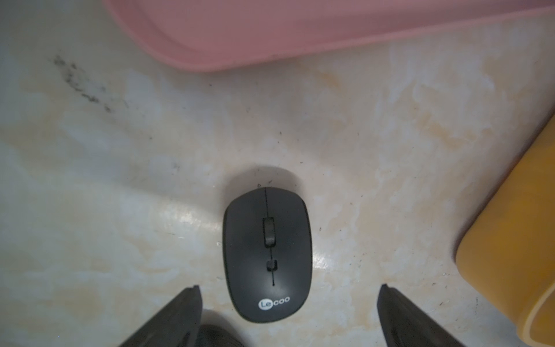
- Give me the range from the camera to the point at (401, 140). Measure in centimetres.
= 13.9
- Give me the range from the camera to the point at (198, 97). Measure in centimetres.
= 10.3
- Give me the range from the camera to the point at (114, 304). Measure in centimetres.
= 13.3
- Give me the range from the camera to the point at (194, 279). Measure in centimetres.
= 14.0
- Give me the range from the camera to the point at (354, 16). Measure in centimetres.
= 10.3
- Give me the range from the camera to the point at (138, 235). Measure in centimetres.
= 12.1
